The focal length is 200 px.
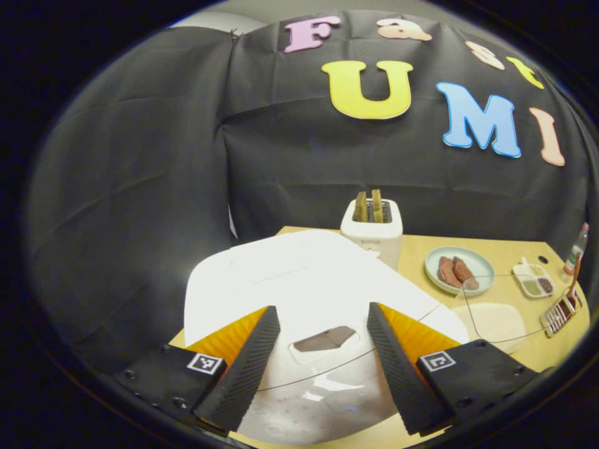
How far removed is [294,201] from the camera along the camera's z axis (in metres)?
0.875

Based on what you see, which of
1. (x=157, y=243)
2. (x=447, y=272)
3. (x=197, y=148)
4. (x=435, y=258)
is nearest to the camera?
(x=447, y=272)

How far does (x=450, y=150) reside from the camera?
0.515 m

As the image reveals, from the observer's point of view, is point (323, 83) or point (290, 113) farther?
point (290, 113)

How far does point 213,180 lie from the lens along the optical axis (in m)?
0.908

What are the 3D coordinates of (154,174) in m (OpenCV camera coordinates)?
(-0.590, -0.223, 0.622)

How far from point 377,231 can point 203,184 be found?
810 mm

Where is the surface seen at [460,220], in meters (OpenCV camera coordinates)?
(0.626, -0.020, 0.596)

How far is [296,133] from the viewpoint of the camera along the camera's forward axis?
74.1cm

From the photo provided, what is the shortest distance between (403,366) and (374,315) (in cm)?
6.9

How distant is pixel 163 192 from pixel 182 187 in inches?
4.03

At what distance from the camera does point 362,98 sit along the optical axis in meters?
0.573

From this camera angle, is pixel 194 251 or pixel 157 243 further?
pixel 194 251

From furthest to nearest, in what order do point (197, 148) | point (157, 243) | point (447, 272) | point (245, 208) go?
1. point (245, 208)
2. point (197, 148)
3. point (157, 243)
4. point (447, 272)

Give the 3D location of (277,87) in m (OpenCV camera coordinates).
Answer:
(-0.119, -0.687, 0.683)

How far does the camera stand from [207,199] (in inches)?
35.19

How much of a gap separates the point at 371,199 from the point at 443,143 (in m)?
0.408

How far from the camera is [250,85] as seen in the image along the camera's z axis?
720mm

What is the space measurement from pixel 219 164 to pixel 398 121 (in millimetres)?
842

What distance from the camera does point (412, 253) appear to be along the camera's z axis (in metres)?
0.566

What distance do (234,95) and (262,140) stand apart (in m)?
0.360

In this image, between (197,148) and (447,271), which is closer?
(447,271)

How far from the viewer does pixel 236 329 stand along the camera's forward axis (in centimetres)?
11.1
